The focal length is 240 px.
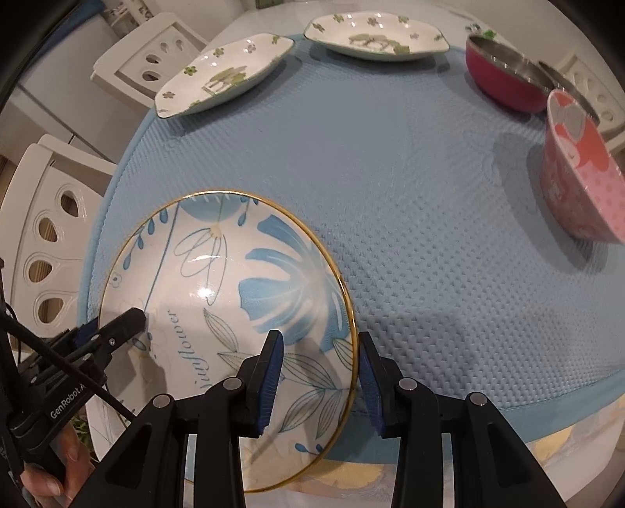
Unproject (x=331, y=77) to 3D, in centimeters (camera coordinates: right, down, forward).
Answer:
(1.7, -19.7, 17.8)

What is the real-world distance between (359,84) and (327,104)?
4.6 cm

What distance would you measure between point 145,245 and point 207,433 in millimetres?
139

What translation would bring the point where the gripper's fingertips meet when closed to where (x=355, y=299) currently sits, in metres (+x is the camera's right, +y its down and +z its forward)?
(0.021, -0.023, 0.001)

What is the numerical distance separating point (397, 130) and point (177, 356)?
0.717 ft

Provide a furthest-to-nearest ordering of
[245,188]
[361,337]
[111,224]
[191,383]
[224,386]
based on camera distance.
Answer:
[111,224] → [245,188] → [191,383] → [361,337] → [224,386]

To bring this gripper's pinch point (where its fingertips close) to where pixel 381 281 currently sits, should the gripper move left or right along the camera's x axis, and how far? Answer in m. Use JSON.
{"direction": "right", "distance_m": 0.036}

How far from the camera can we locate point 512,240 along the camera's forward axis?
0.120m

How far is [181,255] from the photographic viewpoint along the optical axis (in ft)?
0.456

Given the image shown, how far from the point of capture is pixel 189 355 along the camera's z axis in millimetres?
124

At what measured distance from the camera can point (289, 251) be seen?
0.117 m

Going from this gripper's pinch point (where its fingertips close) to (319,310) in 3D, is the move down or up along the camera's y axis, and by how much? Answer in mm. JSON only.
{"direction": "up", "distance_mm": 21}

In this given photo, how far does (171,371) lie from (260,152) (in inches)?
6.59

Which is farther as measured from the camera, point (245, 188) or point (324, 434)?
point (245, 188)

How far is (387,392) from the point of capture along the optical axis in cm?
7.1

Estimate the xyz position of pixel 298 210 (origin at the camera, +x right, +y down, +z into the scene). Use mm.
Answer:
(-10, -42, 148)

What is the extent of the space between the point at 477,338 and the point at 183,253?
0.188 m

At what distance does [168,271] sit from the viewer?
14.0 cm

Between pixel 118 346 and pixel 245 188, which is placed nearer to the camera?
pixel 118 346

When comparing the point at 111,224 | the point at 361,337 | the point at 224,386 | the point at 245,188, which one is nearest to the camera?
the point at 224,386

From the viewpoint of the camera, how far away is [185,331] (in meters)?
0.128

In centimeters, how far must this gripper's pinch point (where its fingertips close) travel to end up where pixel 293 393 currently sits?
3.4

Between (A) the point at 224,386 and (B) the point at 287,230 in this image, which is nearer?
(A) the point at 224,386

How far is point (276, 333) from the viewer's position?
10.3 centimetres

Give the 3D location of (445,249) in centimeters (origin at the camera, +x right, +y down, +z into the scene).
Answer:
(7.8, -1.6, 12.8)

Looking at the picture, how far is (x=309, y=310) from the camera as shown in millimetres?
112
